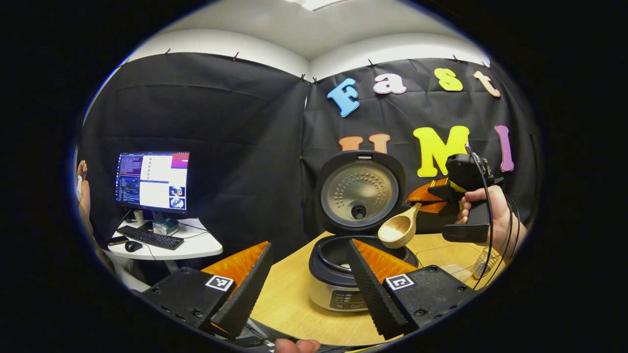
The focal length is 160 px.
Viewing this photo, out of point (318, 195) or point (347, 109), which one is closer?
point (318, 195)

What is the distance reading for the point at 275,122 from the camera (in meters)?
0.964

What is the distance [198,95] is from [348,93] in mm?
978

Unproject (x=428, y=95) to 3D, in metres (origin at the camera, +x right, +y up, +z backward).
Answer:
(0.662, 0.540, -0.587)

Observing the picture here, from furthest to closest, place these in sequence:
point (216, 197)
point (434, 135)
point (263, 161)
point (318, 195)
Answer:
1. point (263, 161)
2. point (216, 197)
3. point (434, 135)
4. point (318, 195)

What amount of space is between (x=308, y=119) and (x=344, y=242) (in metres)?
1.009

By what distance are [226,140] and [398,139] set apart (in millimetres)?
956

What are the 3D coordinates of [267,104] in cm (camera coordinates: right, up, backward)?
(-30.4, 55.8, -90.8)

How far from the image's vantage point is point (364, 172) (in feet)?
1.109

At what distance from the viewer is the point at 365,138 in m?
0.879

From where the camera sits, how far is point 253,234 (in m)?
0.846

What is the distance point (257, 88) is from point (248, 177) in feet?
2.231

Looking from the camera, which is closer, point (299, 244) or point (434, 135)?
point (434, 135)

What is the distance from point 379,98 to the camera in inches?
31.95

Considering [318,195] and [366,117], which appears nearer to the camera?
[318,195]

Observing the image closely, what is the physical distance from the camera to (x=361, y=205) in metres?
0.377

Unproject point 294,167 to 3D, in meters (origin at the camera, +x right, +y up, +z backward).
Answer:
(-0.125, 0.081, -1.051)

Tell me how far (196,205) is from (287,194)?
22.59 inches

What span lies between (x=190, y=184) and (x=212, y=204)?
0.176 meters

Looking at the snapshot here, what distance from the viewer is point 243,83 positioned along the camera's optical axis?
753 millimetres

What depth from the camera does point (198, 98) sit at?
585 mm

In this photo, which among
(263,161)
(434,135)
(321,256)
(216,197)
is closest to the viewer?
(321,256)

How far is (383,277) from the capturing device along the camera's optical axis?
0.240 ft
